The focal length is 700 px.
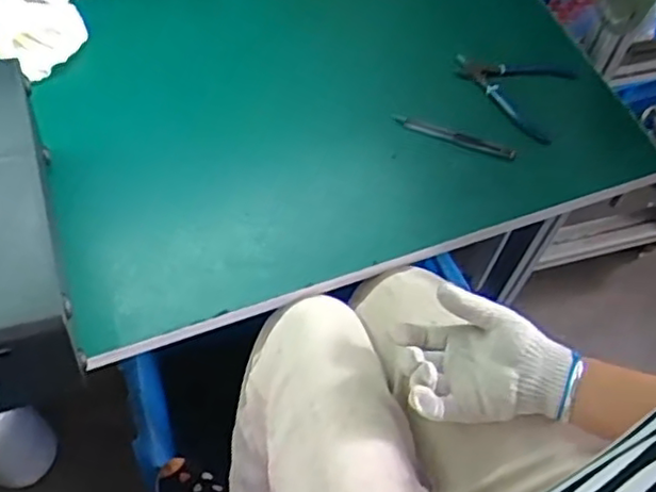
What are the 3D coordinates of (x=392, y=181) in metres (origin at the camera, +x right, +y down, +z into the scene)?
(0.072, -0.072, 0.785)

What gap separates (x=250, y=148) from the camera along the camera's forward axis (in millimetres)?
1196

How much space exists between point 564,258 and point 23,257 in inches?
44.81

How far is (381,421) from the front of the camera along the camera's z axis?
63.5cm

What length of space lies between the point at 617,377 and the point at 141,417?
688 millimetres

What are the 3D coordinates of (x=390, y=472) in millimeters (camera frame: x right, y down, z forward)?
(54, 195, 604)

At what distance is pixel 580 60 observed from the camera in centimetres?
87.2

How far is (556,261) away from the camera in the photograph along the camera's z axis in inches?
55.70

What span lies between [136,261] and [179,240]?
0.051 meters

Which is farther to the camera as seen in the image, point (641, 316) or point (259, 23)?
point (641, 316)

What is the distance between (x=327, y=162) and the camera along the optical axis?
3.819ft

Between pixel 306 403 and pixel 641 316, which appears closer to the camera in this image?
pixel 306 403

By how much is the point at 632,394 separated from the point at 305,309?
30.0 centimetres

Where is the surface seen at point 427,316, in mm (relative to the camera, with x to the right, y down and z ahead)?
(96, 68, 674)

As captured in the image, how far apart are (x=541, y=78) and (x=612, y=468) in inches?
23.75

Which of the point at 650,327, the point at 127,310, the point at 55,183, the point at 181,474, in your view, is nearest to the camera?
the point at 127,310

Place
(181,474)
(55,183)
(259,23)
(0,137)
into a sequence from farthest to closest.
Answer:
(259,23) > (181,474) > (55,183) > (0,137)

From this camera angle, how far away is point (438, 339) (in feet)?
2.134

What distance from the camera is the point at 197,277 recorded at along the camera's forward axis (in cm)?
69.1

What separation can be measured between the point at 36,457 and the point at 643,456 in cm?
116.6

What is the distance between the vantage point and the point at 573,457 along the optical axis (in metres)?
0.620

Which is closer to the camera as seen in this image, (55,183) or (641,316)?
(55,183)

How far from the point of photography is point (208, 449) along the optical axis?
44.08 inches
